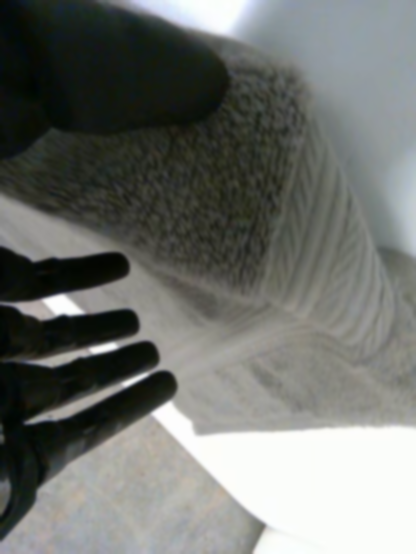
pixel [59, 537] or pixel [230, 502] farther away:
Pixel [230, 502]
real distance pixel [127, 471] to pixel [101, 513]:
5.8 cm
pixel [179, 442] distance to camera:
52.7 cm
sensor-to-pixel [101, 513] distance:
45.7 cm
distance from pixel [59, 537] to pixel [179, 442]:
19.0 cm
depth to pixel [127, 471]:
49.0 cm
